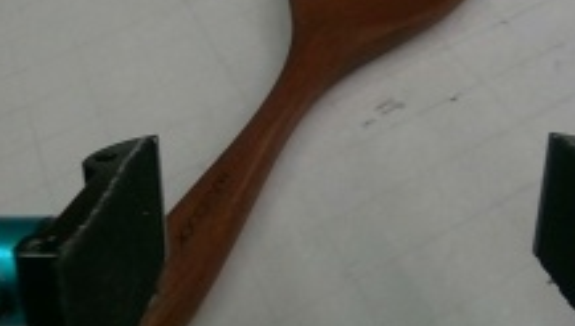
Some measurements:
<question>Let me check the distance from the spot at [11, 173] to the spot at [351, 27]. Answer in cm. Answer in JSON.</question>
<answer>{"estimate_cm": 12.6}</answer>
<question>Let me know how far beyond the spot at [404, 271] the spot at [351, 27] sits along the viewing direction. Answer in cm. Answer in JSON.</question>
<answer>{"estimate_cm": 3.7}</answer>
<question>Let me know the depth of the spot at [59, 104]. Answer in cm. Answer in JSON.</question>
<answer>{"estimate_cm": 21.2}</answer>
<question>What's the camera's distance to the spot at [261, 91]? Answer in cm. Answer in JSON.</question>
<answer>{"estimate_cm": 20.2}</answer>
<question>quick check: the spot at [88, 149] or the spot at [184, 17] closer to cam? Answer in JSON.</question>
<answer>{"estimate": "spot at [88, 149]"}</answer>
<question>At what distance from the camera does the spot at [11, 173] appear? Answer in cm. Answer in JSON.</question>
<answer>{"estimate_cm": 19.7}</answer>
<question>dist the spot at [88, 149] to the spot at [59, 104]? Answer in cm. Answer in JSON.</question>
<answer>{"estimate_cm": 2.7}</answer>
